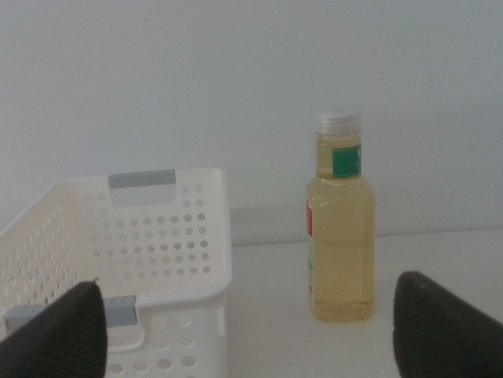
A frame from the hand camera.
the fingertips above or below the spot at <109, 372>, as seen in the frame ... Above.
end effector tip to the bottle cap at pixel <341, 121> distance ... 31 cm.
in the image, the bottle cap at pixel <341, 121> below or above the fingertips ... Above.
